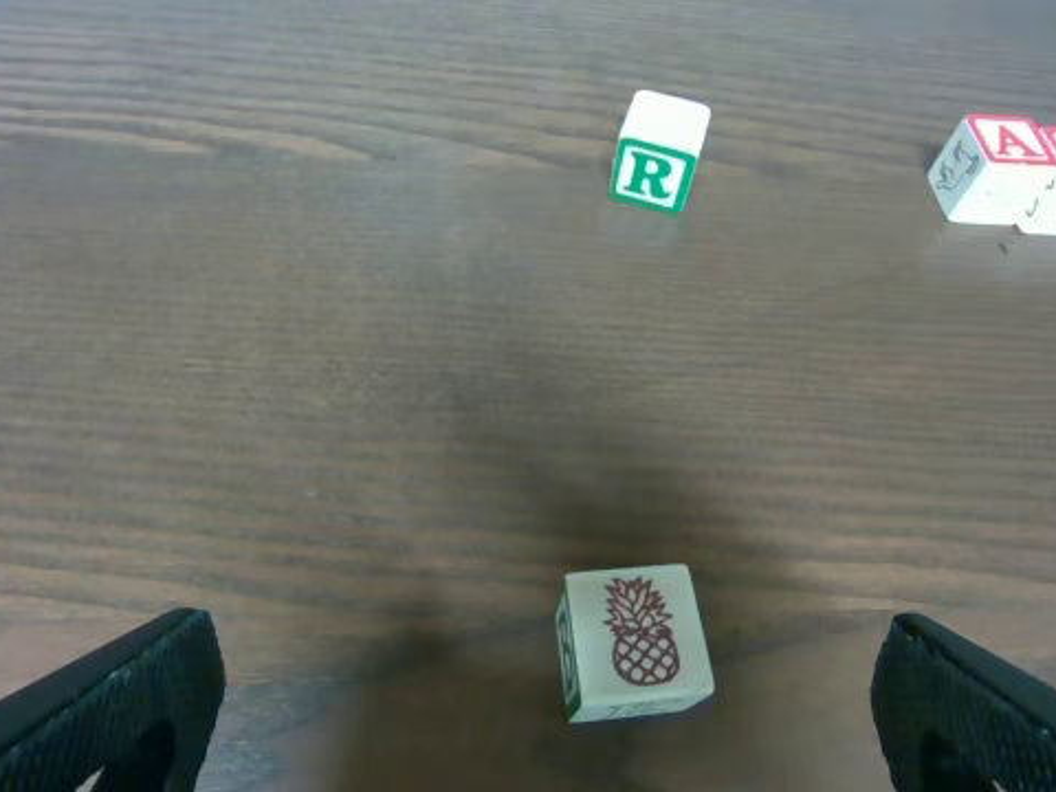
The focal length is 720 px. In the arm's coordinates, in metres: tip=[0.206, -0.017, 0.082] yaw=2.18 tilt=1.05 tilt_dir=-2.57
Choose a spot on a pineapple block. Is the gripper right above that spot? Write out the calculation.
Pineapple block: pixel (636, 645)
Spot straight below the gripper: (505, 749)
Offset right in the image: about 0.028 m
Offset up in the image: about 0.019 m
Image right, in the arm's axes = (cos(yaw), sin(yaw)) = (cos(2.18), sin(2.18)) = (-0.572, 0.820)
Image up, in the arm's axes = (-sin(yaw), cos(yaw)) = (-0.820, -0.572)
Move = offset right * image right + offset up * image up = 0.028 * (-0.572, 0.820) + 0.019 * (-0.820, -0.572) = (-0.032, 0.012) m
Goal = tip + move = (0.206, -0.017) + (-0.032, 0.012) = (0.174, -0.005) m
Distance to move = sqrt((-0.032)^2 + 0.012^2) = 0.034 m
Lined up (within 0.02 m)? 0.034 >= 0.02, so no
